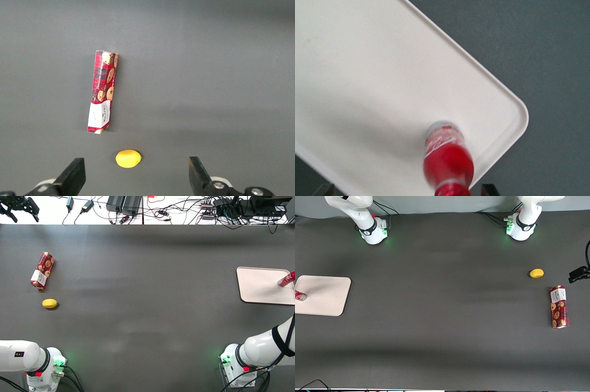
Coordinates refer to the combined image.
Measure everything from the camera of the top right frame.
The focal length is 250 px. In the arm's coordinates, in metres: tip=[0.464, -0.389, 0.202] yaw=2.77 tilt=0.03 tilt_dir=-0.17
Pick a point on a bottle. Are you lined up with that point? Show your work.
Bottle: pixel (448, 170)
Spot straight below the gripper: (418, 124)
Error right in the picture: about 0.031 m
Error up in the picture: about -0.010 m
Picture right, in the arm's axes = (cos(yaw), sin(yaw)) = (cos(2.77), sin(2.77)) = (-0.932, 0.363)
Picture up, in the arm's axes = (-sin(yaw), cos(yaw)) = (-0.363, -0.932)
Move = error right * picture right + error up * picture up = 0.031 * (-0.932, 0.363) + (-0.010) * (-0.363, -0.932) = (-0.025, 0.021) m
New position = tip + move = (0.464, -0.389) + (-0.025, 0.021) = (0.439, -0.368) m
Length of the move = sqrt((-0.025)^2 + 0.021^2) = 0.033 m
Lined up (within 0.02 m)? 0.033 >= 0.02, so no
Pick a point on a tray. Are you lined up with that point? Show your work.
Tray: pixel (341, 77)
Spot straight below the gripper: (418, 124)
Error right in the picture: about -0.102 m
Error up in the picture: about 0.066 m
Picture right, in the arm's axes = (cos(yaw), sin(yaw)) = (cos(2.77), sin(2.77)) = (-0.932, 0.363)
Picture up, in the arm's axes = (-sin(yaw), cos(yaw)) = (-0.363, -0.932)
Move = error right * picture right + error up * picture up = -0.102 * (-0.932, 0.363) + 0.066 * (-0.363, -0.932) = (0.071, -0.099) m
New position = tip + move = (0.464, -0.389) + (0.071, -0.099) = (0.535, -0.488) m
Length of the move = sqrt(0.071^2 + (-0.099)^2) = 0.122 m
Lined up (within 0.02 m)? 0.122 >= 0.02, so no
